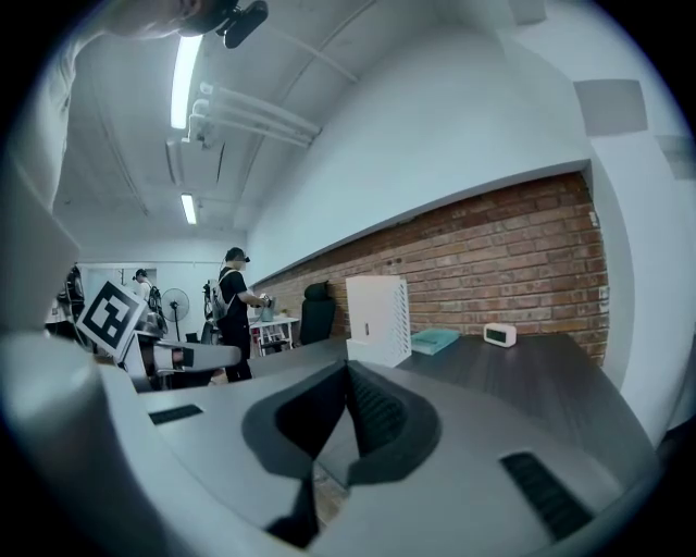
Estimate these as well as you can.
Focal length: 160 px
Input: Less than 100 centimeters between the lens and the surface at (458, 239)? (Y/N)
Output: Y
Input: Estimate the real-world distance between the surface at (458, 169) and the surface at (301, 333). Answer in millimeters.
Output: 1712 millimeters
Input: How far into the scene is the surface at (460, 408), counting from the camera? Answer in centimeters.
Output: 26.0 centimeters
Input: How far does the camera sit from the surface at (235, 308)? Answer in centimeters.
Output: 163.7 centimeters
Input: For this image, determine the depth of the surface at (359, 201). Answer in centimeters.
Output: 105.7 centimeters
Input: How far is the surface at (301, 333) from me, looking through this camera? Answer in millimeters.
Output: 1535 millimeters
